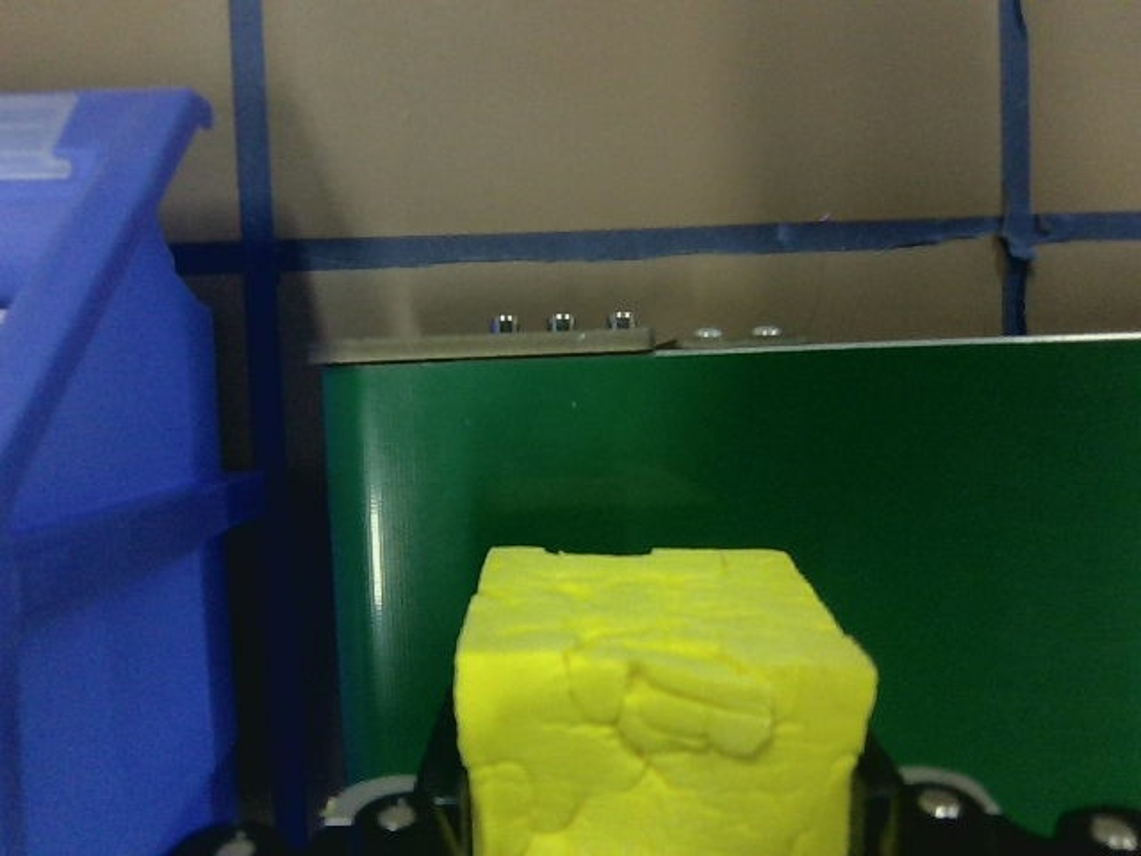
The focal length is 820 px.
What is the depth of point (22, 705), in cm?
13.5
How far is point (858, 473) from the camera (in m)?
0.197
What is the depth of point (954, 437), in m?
0.198
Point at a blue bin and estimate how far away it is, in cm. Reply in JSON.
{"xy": [120, 503], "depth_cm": 17.7}
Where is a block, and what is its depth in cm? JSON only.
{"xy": [664, 703], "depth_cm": 12.0}
